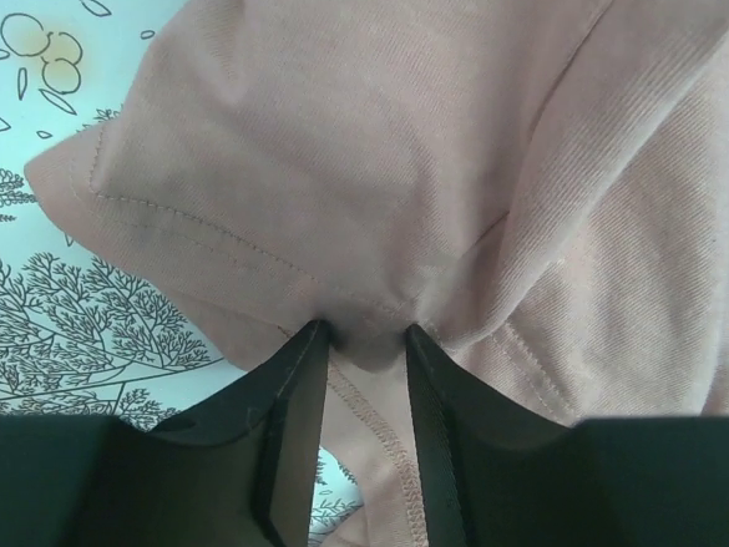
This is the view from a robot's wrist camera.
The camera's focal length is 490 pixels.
Q: In this image, which is closer: the point at (254, 329) or the point at (206, 234)? Tell me briefly.
A: the point at (206, 234)
Q: I want the one farther from the camera, the point at (413, 24) or the point at (358, 393). Tell me briefly.
A: The more distant is the point at (358, 393).
Q: I'd like the distance from the camera to the point at (444, 227). Tell me briefly.
A: Depth: 111 mm.
Q: Straight-line distance, the point at (145, 145) to the point at (254, 329)? Tell me briefly.
A: Best guess: 60 mm.
Q: Kindly provide the distance between the point at (358, 393) and the point at (413, 24). Tell me briefly.
A: About 112 mm.
Q: What's the distance to the point at (548, 275) from the camera position? Tell me briefly.
A: The depth is 120 mm.
